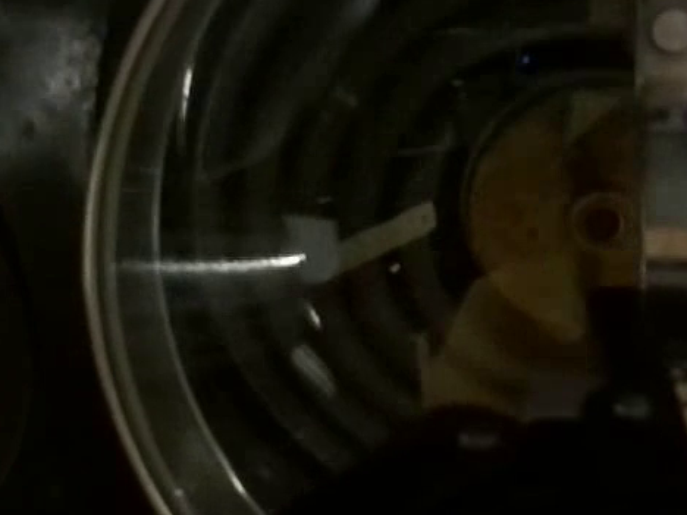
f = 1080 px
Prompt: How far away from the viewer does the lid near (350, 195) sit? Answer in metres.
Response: ~0.244 m.

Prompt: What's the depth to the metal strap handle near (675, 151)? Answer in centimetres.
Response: ~16.2 cm.

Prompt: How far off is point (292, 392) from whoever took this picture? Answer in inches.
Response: ~10.1 in.

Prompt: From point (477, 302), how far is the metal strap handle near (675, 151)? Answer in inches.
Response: ~3.7 in.

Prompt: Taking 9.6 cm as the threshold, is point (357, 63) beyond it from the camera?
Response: Yep.

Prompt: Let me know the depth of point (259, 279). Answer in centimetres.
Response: ~24.8 cm.

